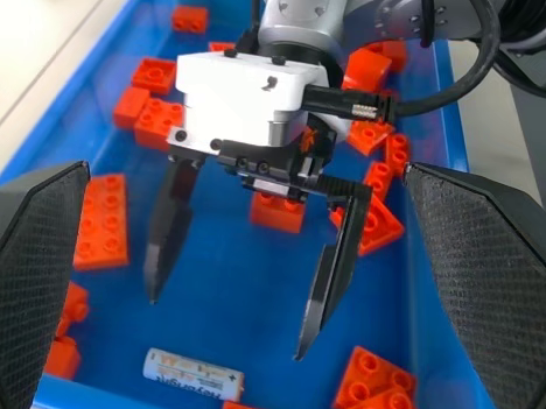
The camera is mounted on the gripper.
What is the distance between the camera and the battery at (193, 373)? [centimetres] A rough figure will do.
Depth: 22 cm.
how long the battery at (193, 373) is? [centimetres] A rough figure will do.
I'd guess 5 cm.
